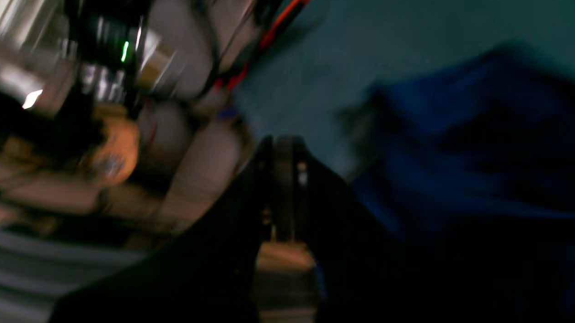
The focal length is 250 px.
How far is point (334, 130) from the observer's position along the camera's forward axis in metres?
0.314

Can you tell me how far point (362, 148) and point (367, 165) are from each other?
2.3 centimetres

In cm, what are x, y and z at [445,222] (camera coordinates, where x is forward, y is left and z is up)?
(19.3, -12.3, -4.8)

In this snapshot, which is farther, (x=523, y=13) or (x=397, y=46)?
(x=397, y=46)

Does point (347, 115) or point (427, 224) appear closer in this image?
point (427, 224)

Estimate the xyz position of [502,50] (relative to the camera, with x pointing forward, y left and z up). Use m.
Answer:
(0.217, -0.190, 0.097)

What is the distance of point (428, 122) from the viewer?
23.5 centimetres

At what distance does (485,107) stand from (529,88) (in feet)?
0.102

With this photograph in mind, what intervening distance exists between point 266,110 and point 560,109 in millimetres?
354

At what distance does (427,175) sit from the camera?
0.218 m

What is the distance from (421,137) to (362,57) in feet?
0.501

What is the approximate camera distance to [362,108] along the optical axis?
29.8cm

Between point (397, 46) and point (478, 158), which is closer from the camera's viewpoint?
point (478, 158)

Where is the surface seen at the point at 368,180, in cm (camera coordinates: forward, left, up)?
(25.3, -8.1, -2.0)

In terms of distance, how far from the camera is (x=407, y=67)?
0.911 feet

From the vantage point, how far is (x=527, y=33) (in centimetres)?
20.9

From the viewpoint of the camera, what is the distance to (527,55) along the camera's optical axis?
20.3 centimetres

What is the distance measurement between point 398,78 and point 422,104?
5.1 centimetres

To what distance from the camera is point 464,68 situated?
23.4 centimetres

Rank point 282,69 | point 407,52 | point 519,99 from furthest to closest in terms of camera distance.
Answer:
point 282,69 → point 407,52 → point 519,99

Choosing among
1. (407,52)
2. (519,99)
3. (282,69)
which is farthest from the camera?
(282,69)

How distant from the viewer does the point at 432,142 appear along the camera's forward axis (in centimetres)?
22.6

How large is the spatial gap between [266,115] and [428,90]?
25.1 centimetres
